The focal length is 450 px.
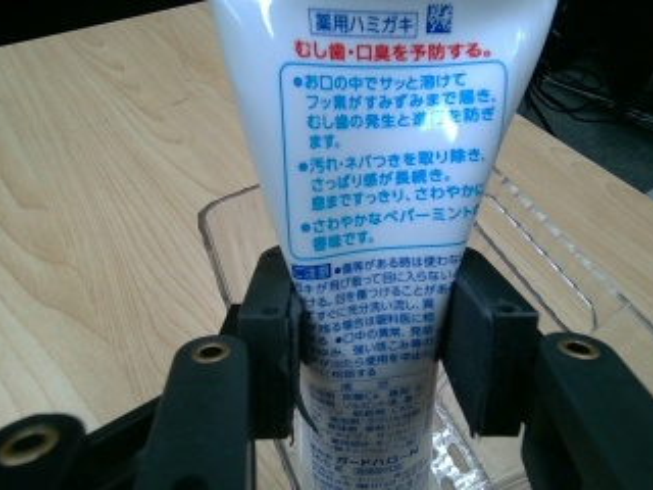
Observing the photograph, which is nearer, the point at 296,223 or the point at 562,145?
the point at 296,223

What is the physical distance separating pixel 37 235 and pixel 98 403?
0.118 m

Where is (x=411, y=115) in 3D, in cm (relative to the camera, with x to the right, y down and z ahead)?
(1.4, -2.1, 7.1)

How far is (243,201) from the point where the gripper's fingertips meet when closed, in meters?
0.053

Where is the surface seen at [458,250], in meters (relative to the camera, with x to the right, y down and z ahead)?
(0.024, 0.001, 0.082)

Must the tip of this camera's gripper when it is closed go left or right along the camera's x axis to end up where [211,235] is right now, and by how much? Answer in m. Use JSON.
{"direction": "left", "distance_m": 0.045}

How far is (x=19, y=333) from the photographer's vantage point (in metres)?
0.222

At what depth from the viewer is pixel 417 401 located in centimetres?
9.4

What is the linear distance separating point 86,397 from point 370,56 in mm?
205

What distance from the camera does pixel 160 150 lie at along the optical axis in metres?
0.315

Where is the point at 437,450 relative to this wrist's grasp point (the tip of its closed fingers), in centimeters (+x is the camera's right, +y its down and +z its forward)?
(3.9, 8.4, 8.2)

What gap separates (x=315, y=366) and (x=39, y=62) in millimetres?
417

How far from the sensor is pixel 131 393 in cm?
20.5

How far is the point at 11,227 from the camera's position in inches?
10.36

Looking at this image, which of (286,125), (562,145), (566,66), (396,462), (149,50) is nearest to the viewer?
(286,125)

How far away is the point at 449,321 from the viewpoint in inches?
3.45

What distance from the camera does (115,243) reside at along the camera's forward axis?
0.260 meters

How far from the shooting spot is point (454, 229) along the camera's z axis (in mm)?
79

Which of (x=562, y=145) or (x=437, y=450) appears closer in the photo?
(x=437, y=450)

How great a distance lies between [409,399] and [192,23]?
1.466ft

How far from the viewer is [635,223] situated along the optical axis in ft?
0.964

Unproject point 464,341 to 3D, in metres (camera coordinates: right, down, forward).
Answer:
(0.025, 0.018, 0.081)

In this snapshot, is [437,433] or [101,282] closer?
[437,433]

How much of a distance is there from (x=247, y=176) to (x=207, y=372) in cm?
24.9

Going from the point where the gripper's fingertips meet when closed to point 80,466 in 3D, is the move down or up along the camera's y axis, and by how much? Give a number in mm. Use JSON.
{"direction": "down", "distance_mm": 21}

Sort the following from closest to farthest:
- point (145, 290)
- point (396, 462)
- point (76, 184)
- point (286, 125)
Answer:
point (286, 125) → point (396, 462) → point (145, 290) → point (76, 184)

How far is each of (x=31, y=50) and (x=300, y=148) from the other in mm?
436
